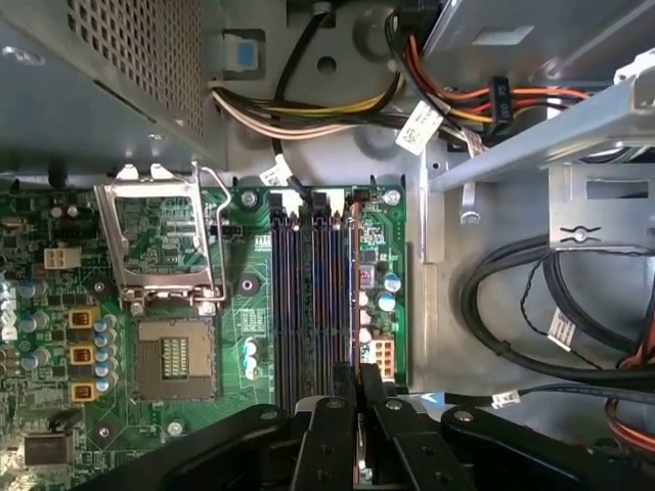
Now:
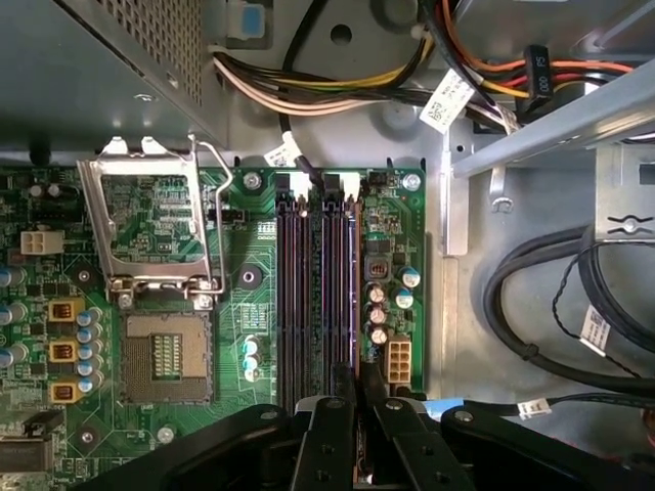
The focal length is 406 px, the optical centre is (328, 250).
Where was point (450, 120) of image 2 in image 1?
[423, 143]
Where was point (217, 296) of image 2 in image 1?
[219, 302]
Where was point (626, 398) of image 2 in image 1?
[586, 387]
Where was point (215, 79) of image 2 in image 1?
[214, 109]
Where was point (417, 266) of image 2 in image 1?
[398, 272]
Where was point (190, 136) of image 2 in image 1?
[193, 163]
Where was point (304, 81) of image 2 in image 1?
[294, 108]
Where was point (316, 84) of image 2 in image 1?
[305, 111]
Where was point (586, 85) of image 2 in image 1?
[545, 109]
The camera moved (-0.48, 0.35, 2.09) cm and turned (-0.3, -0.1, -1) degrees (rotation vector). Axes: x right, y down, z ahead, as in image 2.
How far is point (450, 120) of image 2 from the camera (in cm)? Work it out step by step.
In image 1: (423, 143)
Lens distortion: small
Corrected for the turn = (423, 143) rotated by (0.3, 0.1, 1) degrees = (426, 142)
Shift in x = 426 - 450 = -24 px
Pixels from centre = 426 - 328 = 98 px
Depth = (focal length · move right - pixels from centre · move ahead) / shift = (406 · (-0.48) - 98 · 2.09) / (-24) = (-194.88 - 204.82) / (-24) = -399.7 / (-24) = 16.7 cm
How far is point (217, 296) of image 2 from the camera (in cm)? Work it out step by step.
In image 1: (219, 302)
Lens distortion: small
Corrected for the turn = (219, 302) rotated by (0.3, 0.1, 1) degrees = (219, 298)
Shift in x = 219 - 217 = 2 px, too small to triangulate
Depth by eye ≈ 18.2 cm
